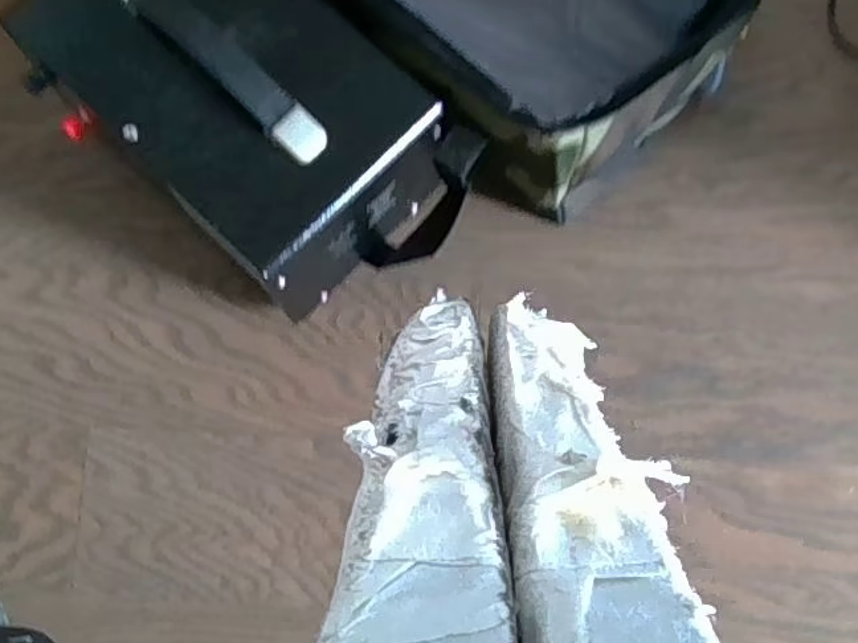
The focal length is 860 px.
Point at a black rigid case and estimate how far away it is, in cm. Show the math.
Pixel: (302, 221)
Endpoints: (167, 188), (330, 9)
Size in pixels = √((330 - 167)² + (188 - 9)²) = 242 px
Real size ≈ 16.5 cm
Depth = focal length · real size / size in pixels = 860 · 16.5 / 242 = 58.6 cm
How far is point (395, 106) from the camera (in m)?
0.569
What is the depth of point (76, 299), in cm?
69.5
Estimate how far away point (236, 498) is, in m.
0.664
